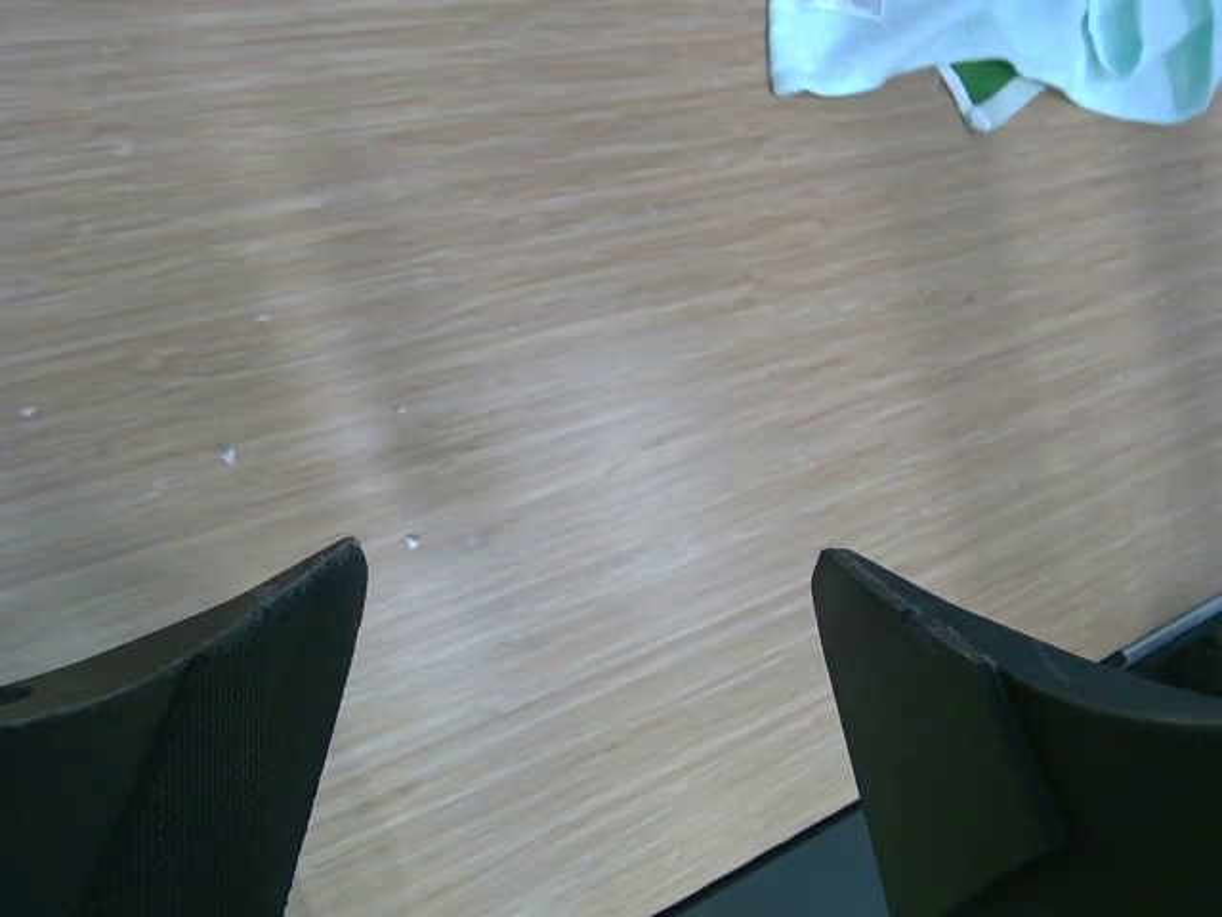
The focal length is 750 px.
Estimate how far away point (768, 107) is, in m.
0.355
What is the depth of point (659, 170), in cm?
33.6
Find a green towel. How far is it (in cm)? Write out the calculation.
Location: (990, 94)
Edges: (982, 62), (1011, 117)
Size in pixels = √((1011 − 982)² + (117 − 62)²) = 62 px
Real size ≈ 3.4 cm
Depth = focal length × real size ÷ size in pixels = 750 × 3.4 ÷ 62 = 41.1 cm
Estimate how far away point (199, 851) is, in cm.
8.5
